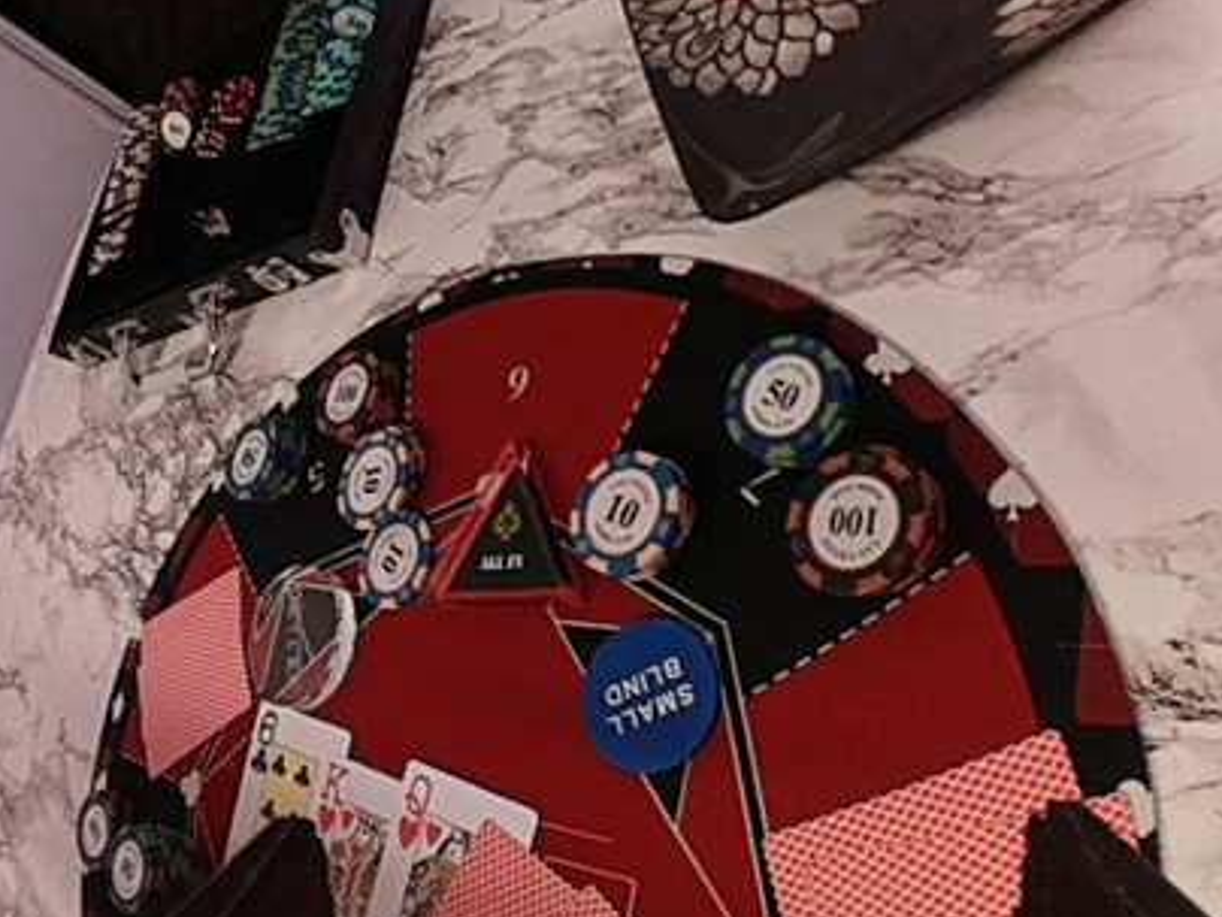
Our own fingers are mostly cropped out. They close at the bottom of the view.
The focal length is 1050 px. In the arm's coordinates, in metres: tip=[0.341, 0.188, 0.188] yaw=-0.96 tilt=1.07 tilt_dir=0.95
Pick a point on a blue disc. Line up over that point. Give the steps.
Blue disc: at (654, 673)
Where the gripper would land: (1052, 860)
Gap right in the image ~ -0.113 m
Gap up in the image ~ 0.066 m
Image right, in the arm's axes = (cos(yaw), sin(yaw)) = (cos(-0.96), sin(-0.96)) = (0.574, -0.819)
Image up, in the arm's axes = (-sin(yaw), cos(yaw)) = (0.819, 0.574)
Move = gap right * image right + gap up * image up = -0.113 * (0.574, -0.819) + 0.066 * (0.819, 0.574) = (-0.011, 0.130) m
Target = tip + move = (0.341, 0.188) + (-0.011, 0.130) = (0.330, 0.318) m
Distance to move = sqrt((-0.011)**2 + 0.130**2) = 0.130 m
Lined up before the move (within 0.02 m)? 0.130 >= 0.02, so no
